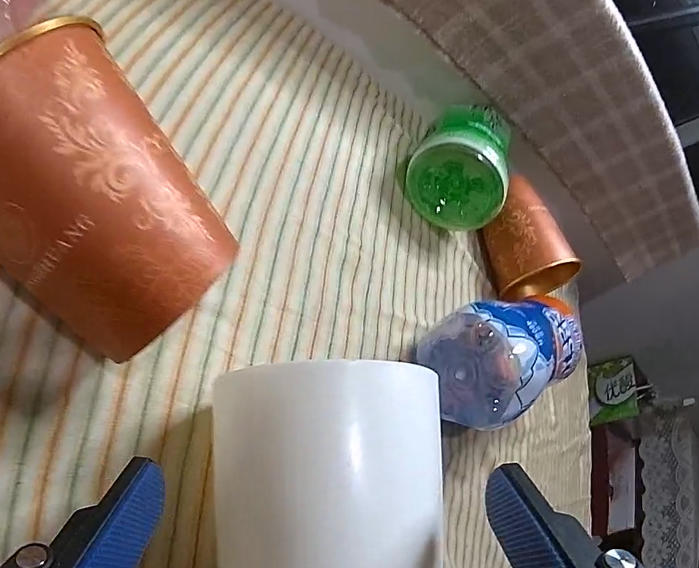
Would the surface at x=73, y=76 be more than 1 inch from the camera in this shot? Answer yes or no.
Yes
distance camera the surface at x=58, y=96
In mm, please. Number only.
83
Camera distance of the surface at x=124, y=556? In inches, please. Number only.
3.0
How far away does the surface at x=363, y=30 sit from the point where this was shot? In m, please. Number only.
0.291
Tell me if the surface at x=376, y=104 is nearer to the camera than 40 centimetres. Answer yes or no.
Yes
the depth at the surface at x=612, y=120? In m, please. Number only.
0.318
